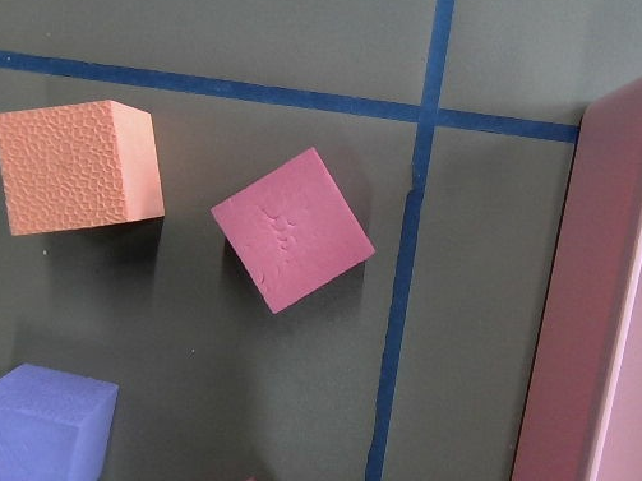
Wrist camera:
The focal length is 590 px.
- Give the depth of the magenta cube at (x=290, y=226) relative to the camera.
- 11.5 in
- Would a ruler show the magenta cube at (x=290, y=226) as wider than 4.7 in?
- no
